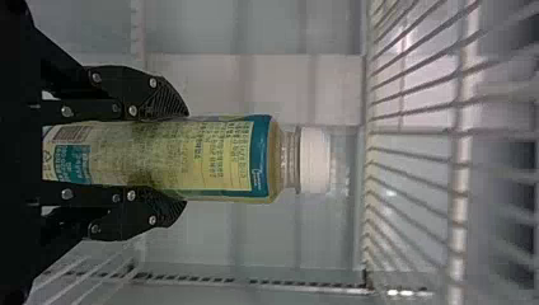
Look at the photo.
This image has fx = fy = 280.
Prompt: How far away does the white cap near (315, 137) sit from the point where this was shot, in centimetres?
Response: About 15.5 cm.

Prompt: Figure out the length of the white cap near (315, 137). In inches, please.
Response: About 1.5 in.

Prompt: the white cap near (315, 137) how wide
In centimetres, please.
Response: About 1.6 cm.

